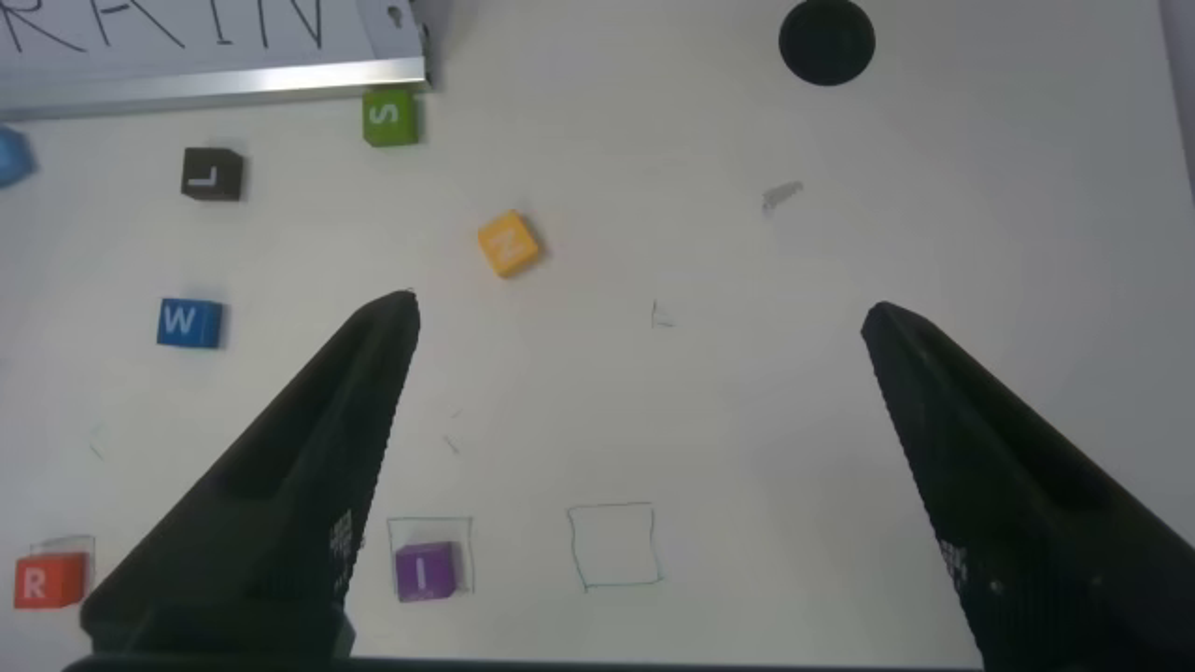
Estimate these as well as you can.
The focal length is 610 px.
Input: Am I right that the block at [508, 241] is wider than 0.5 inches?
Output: Yep
